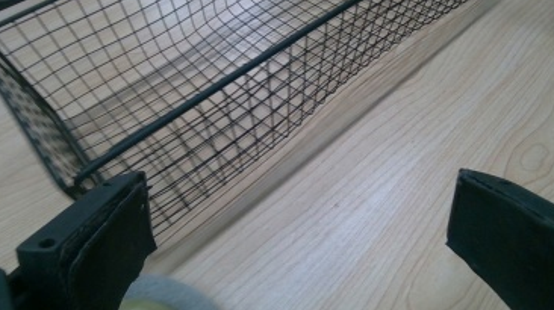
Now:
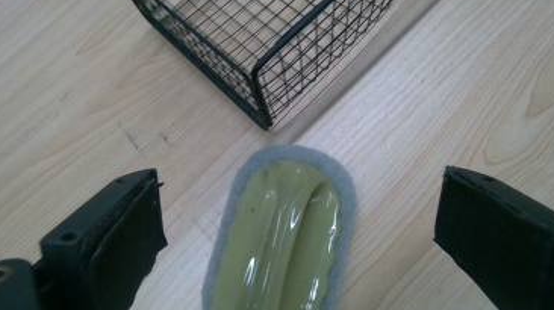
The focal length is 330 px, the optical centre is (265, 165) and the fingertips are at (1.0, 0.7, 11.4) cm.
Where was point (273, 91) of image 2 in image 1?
[162, 205]
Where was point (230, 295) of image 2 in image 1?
out of view
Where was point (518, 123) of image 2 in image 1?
[446, 264]
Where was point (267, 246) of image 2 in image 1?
out of view
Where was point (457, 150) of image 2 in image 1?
[374, 296]
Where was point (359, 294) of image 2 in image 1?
out of view
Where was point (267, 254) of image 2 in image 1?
out of view
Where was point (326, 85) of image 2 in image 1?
[226, 202]
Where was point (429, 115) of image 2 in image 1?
[340, 248]
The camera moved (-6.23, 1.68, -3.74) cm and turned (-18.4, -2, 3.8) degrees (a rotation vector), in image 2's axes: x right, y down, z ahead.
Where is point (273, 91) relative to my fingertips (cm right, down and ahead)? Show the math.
Match in image 1: (162, 205)
Lens distortion: small
With the camera's turn undone = (162, 205) rotated by (18.4, 2, -3.8) degrees = (173, 105)
Parallax in x = 173 - 273 = -100 px
Pixels from centre = 173 - 265 = -92 px
Depth = (focal length · move right - pixels from centre · move ahead) / parallax = (330 · (-6.23) - (-92) · (-3.74)) / (-100) = (-2055.9 - 344.08) / (-100) = -2399.98 / (-100) = 24.0 cm
Right of the camera = (x - centre x) · depth / focal length = (273 - 265) · 24.0 / 330 = 0.6 cm
Down from the camera = (y - centre y) · depth / focal length = (91 - 165) · 24.0 / 330 = -5.4 cm
From the fingertips = (right, down, depth) - fingertips = (0.6, -5.4, 24.0) - (1.0, 0.7, 11.4) = (-0.4, -6.1, 12.6) cm
Between the fingers? no
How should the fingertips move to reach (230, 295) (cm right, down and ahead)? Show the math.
Match in image 1: out of view, so can't triangulate
Depth ≈ 18.8 cm
Right of the camera = (x - centre x) · depth / focal length = (230 - 265) · 18.8 / 330 = -2.0 cm
Down from the camera = (y - centre y) · depth / focal length = (295 - 165) · 18.8 / 330 = 7.4 cm
From the fingertips = (right, down, depth) - fingertips = (-2.0, 7.4, 18.8) - (1.0, 0.7, 11.4) = (-3.0, 6.7, 7.4) cm
Between the fingers? no
